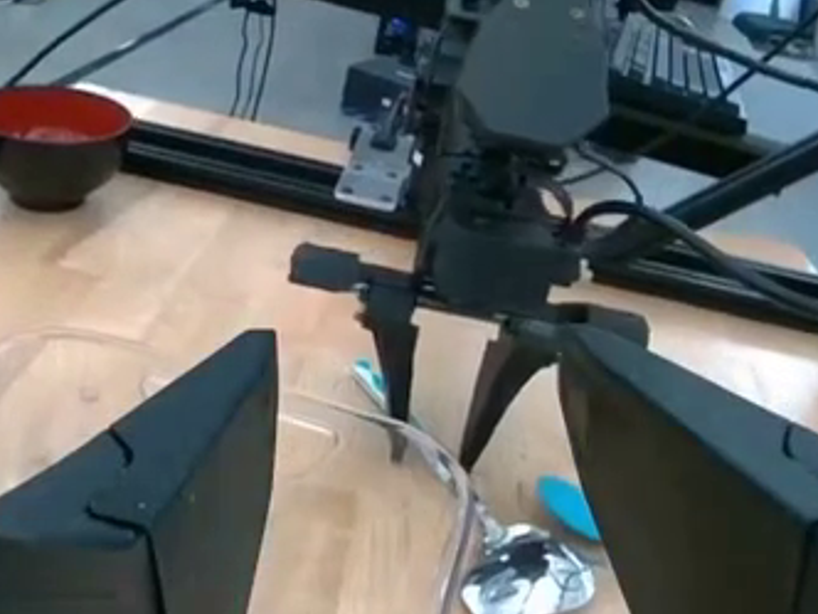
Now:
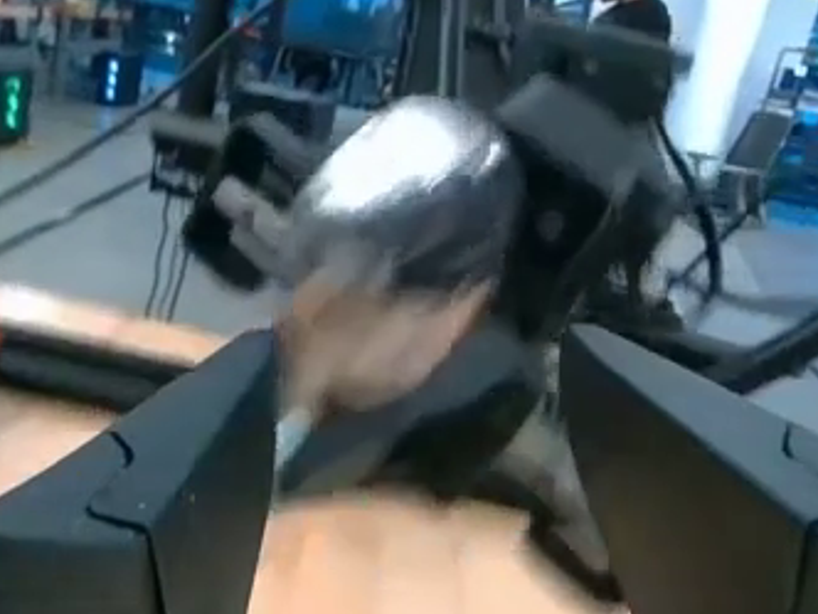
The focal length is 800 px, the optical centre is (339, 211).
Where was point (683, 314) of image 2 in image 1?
[748, 119]
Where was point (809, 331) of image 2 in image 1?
out of view
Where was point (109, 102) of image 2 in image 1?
out of view
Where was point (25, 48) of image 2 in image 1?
out of view
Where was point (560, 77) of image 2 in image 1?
moved
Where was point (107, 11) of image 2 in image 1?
out of view
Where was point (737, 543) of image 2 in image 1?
on the gripper
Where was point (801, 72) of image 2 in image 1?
out of view
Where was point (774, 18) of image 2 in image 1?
out of view
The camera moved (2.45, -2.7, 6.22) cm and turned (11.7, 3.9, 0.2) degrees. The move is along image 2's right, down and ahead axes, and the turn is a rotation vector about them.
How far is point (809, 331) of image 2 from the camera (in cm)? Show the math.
Match in image 1: out of view, so can't triangulate
Depth by eye ~ 51.3 cm
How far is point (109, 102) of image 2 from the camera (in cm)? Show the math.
Match in image 1: out of view, so can't triangulate
Depth by eye ~ 551.2 cm
